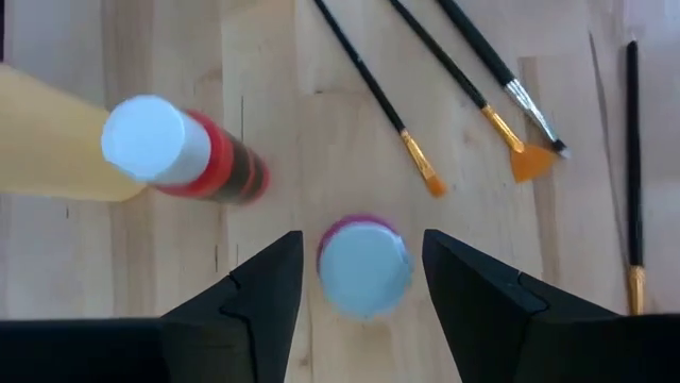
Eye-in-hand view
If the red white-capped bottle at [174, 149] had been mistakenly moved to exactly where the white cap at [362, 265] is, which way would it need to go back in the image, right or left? left
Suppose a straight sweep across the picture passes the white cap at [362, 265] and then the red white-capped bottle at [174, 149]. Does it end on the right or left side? left
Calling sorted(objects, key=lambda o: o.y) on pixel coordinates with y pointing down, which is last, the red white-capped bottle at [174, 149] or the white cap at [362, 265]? the white cap
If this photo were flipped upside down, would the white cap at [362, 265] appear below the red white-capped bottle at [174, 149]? no
